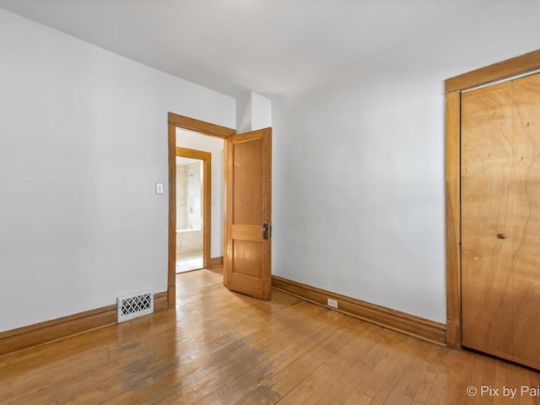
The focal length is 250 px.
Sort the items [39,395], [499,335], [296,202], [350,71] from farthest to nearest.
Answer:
[296,202], [350,71], [499,335], [39,395]

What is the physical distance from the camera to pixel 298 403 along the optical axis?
1.47 metres

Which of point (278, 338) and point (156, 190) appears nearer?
point (278, 338)

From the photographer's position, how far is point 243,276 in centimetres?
330

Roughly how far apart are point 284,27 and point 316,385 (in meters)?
2.73

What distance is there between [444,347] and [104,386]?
2575 millimetres

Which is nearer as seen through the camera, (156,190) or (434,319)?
(434,319)

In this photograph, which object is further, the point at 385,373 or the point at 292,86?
the point at 292,86

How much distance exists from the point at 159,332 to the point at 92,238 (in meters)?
1.10

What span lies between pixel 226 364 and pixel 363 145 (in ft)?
7.76

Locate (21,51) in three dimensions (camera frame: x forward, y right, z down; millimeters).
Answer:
(2035, -2045, -1240)

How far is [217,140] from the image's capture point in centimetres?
475

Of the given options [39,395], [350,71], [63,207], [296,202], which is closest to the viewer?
[39,395]

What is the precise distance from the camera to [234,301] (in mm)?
3039

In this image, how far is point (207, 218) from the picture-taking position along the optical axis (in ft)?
15.8

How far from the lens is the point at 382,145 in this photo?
2.47m

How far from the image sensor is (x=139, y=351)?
2008 millimetres

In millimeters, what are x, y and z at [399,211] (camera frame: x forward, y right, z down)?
(2361, 1237, 85)

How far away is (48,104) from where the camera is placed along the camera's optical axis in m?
2.15

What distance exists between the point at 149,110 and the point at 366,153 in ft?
7.94

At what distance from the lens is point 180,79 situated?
3010mm

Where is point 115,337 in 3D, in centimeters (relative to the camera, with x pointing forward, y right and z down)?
(223, -140, 122)

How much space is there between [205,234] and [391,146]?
11.7 ft
